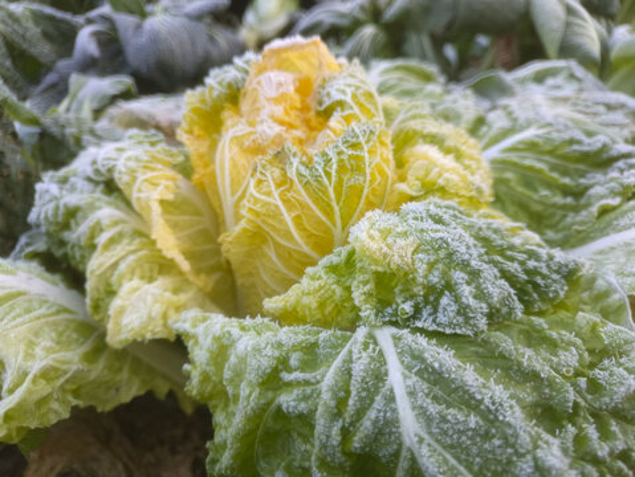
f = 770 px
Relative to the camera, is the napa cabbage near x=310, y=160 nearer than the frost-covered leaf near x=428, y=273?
no
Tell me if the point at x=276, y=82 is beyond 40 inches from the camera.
no
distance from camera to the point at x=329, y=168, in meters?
0.485
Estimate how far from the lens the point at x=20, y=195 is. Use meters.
0.623
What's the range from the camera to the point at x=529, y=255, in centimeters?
44.6
